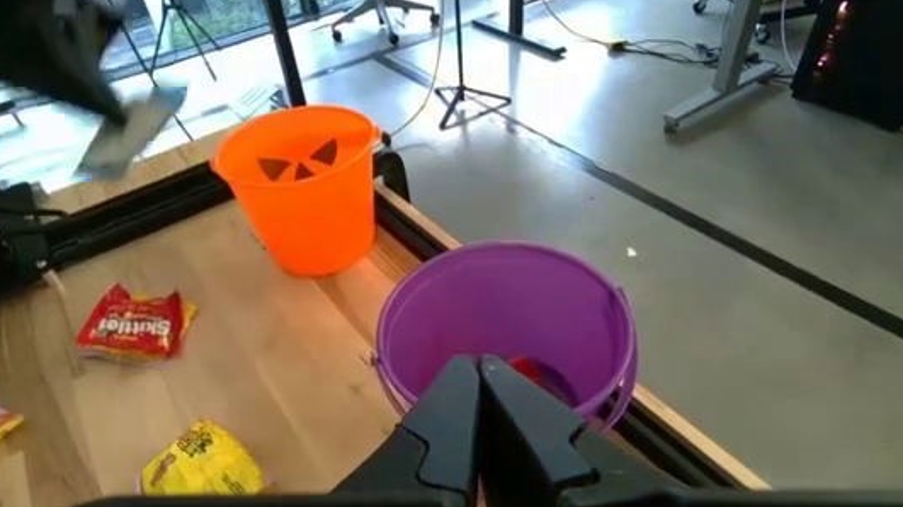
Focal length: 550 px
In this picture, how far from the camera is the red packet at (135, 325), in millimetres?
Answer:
480 millimetres.
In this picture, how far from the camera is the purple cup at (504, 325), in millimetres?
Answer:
388 millimetres.
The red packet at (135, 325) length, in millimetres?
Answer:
81 millimetres.
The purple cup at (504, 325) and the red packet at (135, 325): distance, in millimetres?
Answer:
323 millimetres.
